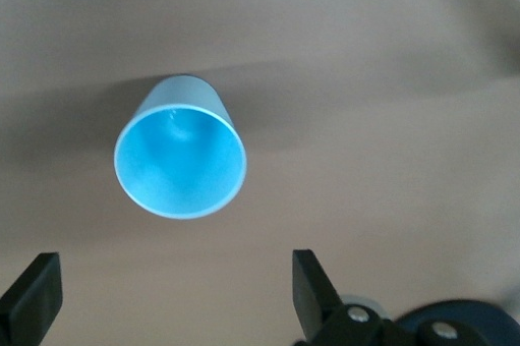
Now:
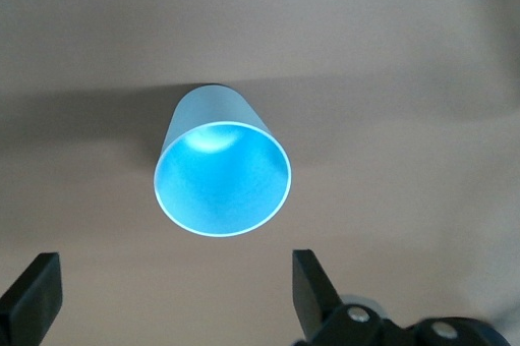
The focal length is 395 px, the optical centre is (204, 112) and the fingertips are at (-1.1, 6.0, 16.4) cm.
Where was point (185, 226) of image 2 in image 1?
[152, 209]
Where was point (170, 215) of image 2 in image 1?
[135, 199]
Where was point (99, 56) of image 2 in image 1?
[70, 56]
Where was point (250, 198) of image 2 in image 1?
[213, 179]
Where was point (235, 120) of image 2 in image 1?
[185, 103]
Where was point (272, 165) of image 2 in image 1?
[232, 146]
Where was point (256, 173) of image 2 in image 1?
[221, 156]
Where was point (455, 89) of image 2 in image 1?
[425, 63]
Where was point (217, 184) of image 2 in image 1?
[187, 169]
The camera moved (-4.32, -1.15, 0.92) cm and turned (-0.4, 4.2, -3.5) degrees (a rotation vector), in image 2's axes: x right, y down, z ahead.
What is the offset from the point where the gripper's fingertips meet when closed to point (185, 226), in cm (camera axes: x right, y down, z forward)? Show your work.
Match in image 1: (152, 209)
Lens distortion: small
With the camera's turn undone = (152, 209) rotated by (0.4, -4.2, 3.5) degrees = (116, 203)
Shift in x = 116 - 185 = -69 px
Pixels from centre = 116 - 204 = -88 px
Depth = (focal length · move right - pixels from centre · move ahead) / shift = (395 · (-4.32) - (-88) · 0.92) / (-69) = (-1706.4 - (-80.96)) / (-69) = -1625.44 / (-69) = 23.6 cm
Right of the camera = (x - centre x) · depth / focal length = (185 - 204) · 23.6 / 395 = -1.1 cm
Down from the camera = (y - centre y) · depth / focal length = (226 - 112) · 23.6 / 395 = 6.8 cm
From the fingertips = (right, down, depth) - fingertips = (-1.1, 6.8, 23.6) - (-1.1, 6.0, 16.4) = (0.0, 0.8, 7.2) cm
Between the fingers? no
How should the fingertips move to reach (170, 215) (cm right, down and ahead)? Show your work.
Match in image 1: (135, 199)
Lens distortion: small
With the camera's turn undone = (135, 199) rotated by (0.4, -4.2, 3.5) degrees = (100, 192)
Shift in x = 100 - 170 = -70 px
Pixels from centre = 100 - 204 = -104 px
Depth = (focal length · move right - pixels from centre · move ahead) / shift = (395 · (-4.32) - (-104) · 0.92) / (-70) = (-1706.4 - (-95.68)) / (-70) = -1610.72 / (-70) = 23.0 cm
Right of the camera = (x - centre x) · depth / focal length = (170 - 204) · 23.0 / 395 = -2.0 cm
Down from the camera = (y - centre y) · depth / focal length = (215 - 112) · 23.0 / 395 = 6.0 cm
From the fingertips = (right, down, depth) - fingertips = (-2.0, 6.0, 23.0) - (-1.1, 6.0, 16.4) = (-0.9, 0.0, 6.6) cm
Between the fingers? no
